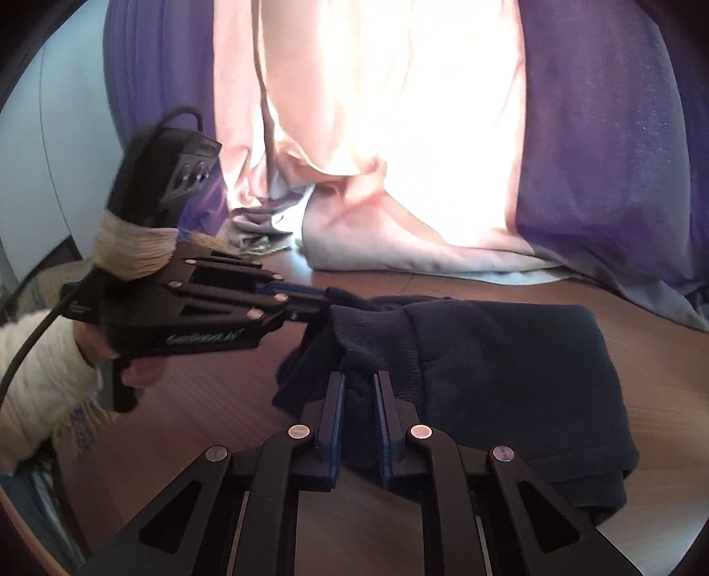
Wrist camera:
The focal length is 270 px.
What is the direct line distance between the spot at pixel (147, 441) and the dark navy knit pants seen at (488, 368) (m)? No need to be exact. 0.33 m.
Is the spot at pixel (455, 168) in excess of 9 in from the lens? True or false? True.
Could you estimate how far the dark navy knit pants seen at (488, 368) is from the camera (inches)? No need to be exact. 6 in.
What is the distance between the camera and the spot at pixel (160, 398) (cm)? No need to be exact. 25 cm.
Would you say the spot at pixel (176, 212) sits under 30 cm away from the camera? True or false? True.
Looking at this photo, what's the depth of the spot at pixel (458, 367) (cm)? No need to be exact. 14 cm.
